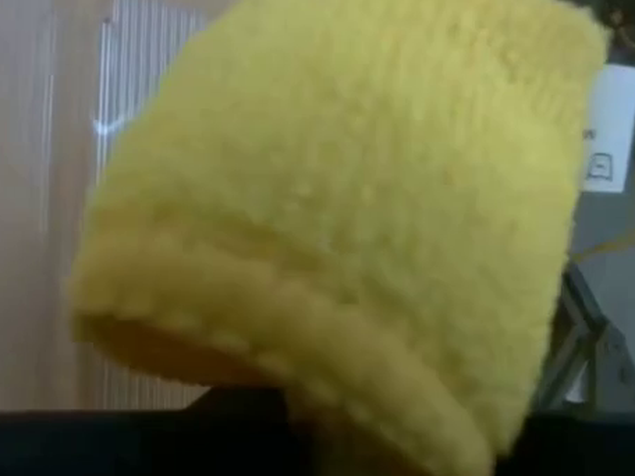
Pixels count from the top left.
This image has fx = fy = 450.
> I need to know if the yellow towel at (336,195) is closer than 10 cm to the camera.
Yes.
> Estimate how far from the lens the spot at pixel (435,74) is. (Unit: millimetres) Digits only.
68
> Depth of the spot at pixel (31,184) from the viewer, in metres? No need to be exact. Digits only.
0.13
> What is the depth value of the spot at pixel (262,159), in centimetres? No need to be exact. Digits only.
6
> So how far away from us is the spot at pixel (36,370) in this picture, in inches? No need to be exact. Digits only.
5
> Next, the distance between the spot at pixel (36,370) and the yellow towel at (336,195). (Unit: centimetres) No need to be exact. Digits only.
12
